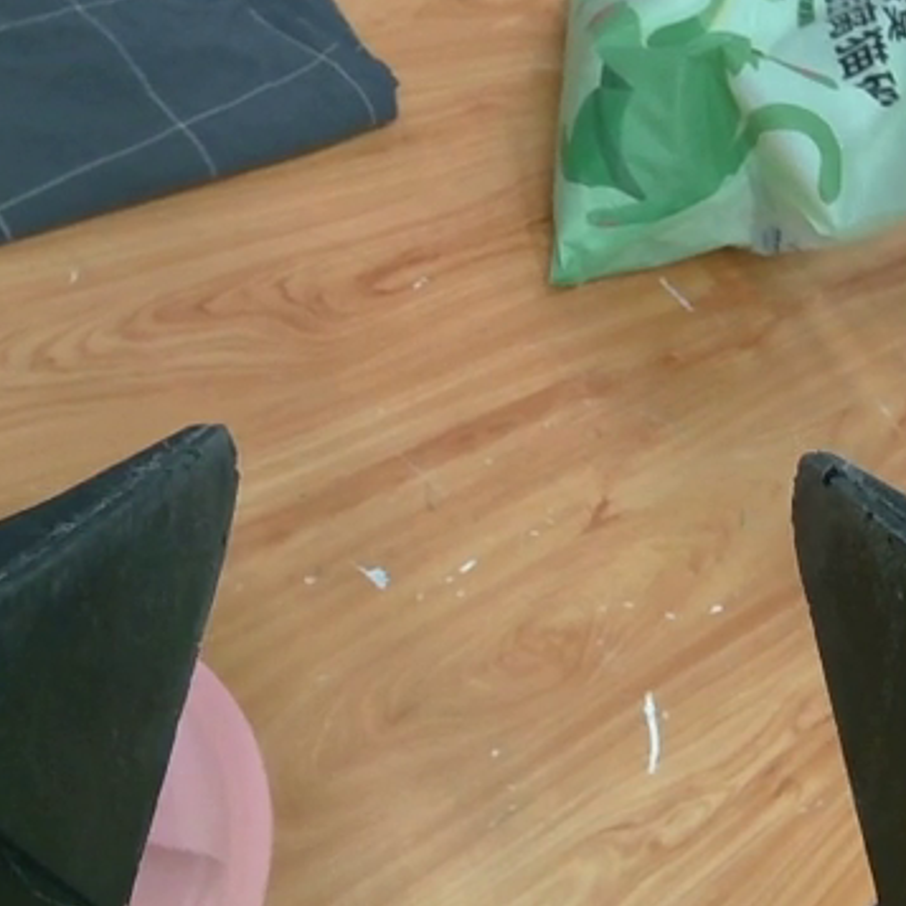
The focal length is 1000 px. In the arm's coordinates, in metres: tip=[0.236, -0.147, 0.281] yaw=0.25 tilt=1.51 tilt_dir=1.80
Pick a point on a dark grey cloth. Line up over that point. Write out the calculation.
Dark grey cloth: pixel (105, 49)
Where the gripper would land: (252, 803)
Error right in the picture ≈ -0.136 m
Error up in the picture ≈ 0.323 m
Picture right, in the arm's axes = (cos(yaw), sin(yaw)) = (cos(0.25), sin(0.25)) = (0.969, 0.247)
Picture up, in the arm's axes = (-sin(yaw), cos(yaw)) = (-0.247, 0.969)
Move = error right * picture right + error up * picture up = -0.136 * (0.969, 0.247) + 0.323 * (-0.247, 0.969) = (-0.212, 0.279) m
Target = tip + move = (0.236, -0.147) + (-0.212, 0.279) = (0.024, 0.132) m
Length of the move = sqrt((-0.212)^2 + 0.279^2) = 0.350 m
Lined up to begin with (within 0.02 m)? 0.350 >= 0.02, so no
